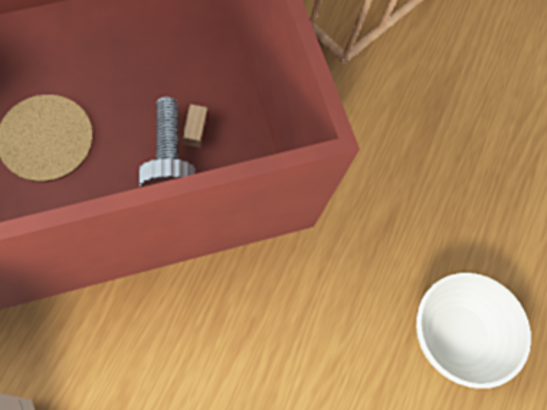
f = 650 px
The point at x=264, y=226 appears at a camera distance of 53.4 cm.
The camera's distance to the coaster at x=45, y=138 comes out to 57.6 cm.
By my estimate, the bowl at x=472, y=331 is 56.8 cm from the camera.
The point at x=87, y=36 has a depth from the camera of 62.0 cm.
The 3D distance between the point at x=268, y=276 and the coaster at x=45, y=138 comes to 23.7 cm.
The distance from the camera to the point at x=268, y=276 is 56.6 cm.
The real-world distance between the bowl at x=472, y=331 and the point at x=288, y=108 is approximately 24.4 cm.
